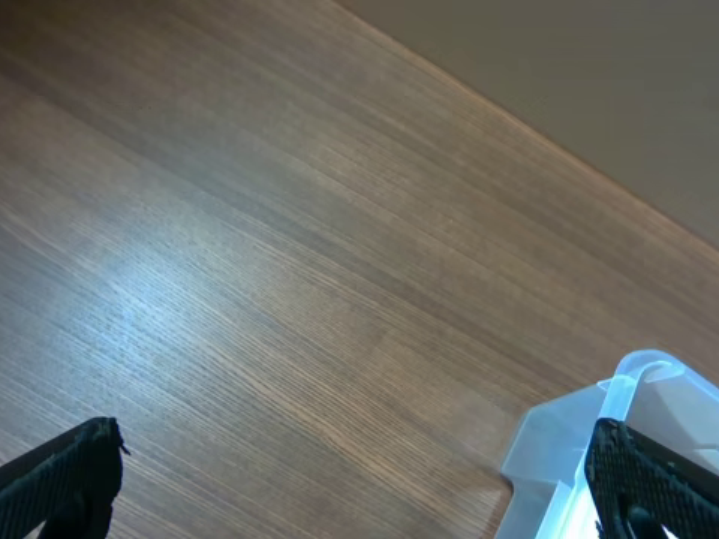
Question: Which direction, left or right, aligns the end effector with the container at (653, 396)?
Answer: Right

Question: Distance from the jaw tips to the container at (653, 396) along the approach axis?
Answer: 6.7 in

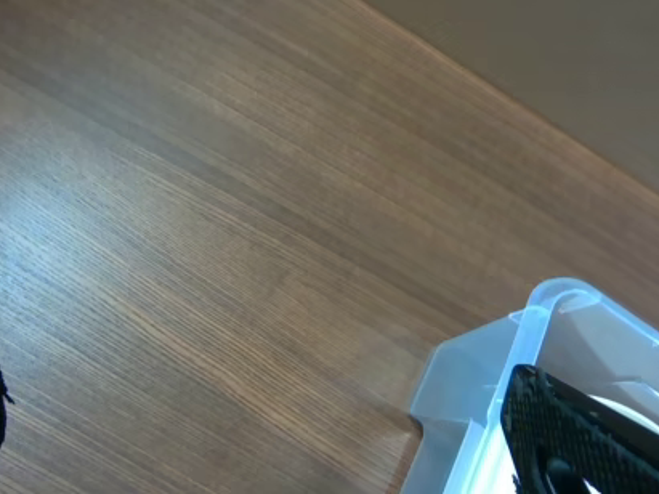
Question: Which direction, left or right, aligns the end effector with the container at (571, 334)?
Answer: Right

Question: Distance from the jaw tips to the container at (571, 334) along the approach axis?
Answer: 6.7 in

